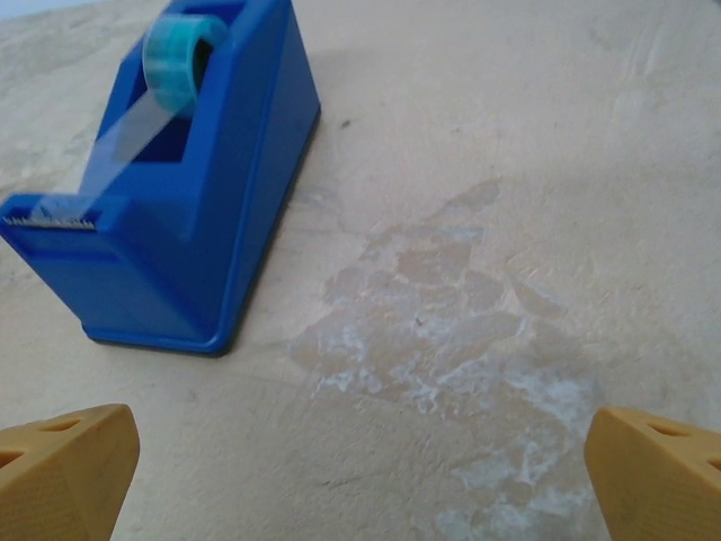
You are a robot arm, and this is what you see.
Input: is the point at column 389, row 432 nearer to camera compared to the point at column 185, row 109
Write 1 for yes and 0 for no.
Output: 1
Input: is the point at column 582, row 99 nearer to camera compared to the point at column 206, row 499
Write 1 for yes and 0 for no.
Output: 0
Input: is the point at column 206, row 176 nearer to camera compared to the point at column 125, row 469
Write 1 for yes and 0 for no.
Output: 0
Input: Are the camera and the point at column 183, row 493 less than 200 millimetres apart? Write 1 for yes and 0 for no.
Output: 1
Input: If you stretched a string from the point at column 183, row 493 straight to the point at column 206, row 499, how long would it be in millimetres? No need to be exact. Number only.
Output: 9
